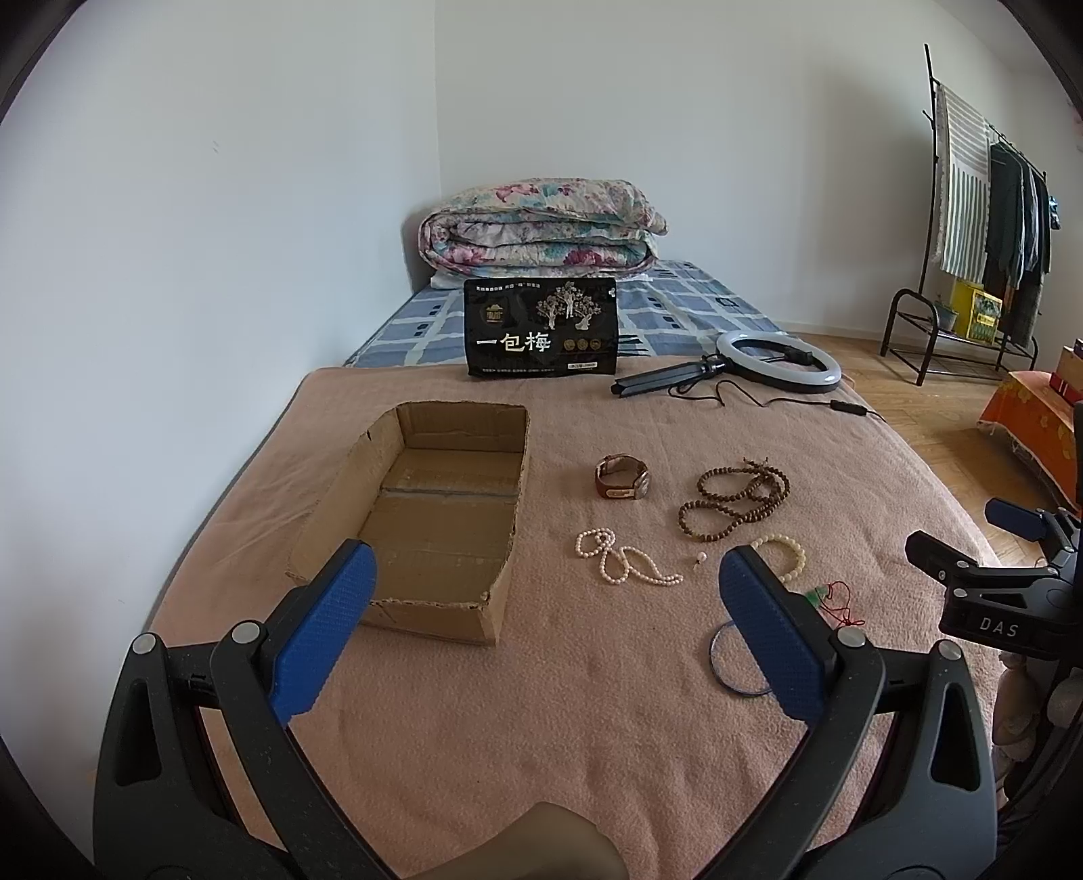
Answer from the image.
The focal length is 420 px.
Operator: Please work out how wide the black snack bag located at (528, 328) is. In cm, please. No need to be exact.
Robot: I'd estimate 15 cm.
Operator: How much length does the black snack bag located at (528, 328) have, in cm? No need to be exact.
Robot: I make the black snack bag located at (528, 328) about 23 cm.
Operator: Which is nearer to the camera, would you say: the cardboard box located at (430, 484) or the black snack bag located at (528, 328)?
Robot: The cardboard box is in front.
